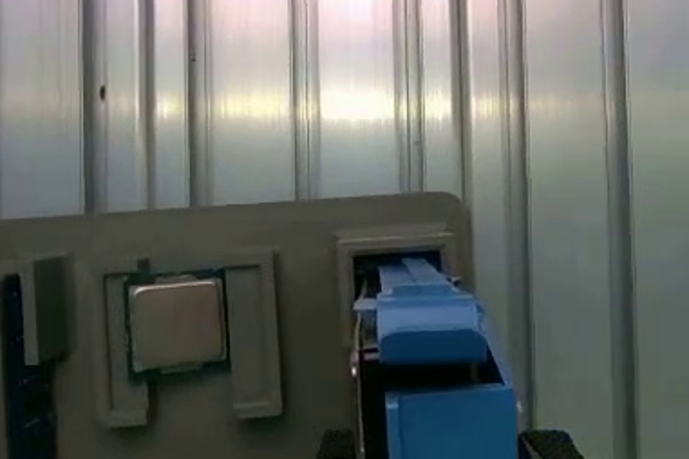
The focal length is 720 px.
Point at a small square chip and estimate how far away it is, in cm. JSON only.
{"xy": [176, 322], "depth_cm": 25.2}
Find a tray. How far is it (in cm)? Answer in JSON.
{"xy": [183, 241], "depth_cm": 26.2}
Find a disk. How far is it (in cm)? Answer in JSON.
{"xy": [429, 322], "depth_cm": 11.5}
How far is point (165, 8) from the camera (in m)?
0.275
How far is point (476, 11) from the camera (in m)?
0.278
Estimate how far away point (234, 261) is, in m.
0.255
